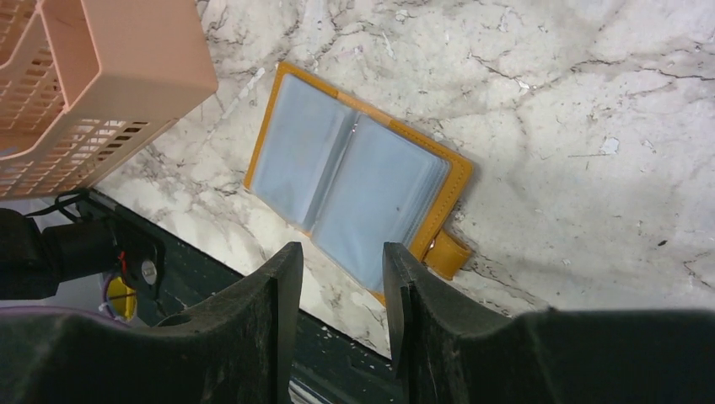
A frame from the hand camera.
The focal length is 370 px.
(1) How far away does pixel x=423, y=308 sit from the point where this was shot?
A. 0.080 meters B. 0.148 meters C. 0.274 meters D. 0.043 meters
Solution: A
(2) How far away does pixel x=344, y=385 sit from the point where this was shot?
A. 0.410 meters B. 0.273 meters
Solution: B
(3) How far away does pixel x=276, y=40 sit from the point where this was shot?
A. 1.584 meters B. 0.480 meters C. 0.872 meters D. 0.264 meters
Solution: D
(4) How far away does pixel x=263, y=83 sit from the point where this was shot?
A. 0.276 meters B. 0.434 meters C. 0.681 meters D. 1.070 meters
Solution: A
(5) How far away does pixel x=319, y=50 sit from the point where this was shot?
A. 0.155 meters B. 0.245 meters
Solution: B
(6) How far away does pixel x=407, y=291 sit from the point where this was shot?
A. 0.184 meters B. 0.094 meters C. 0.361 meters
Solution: B
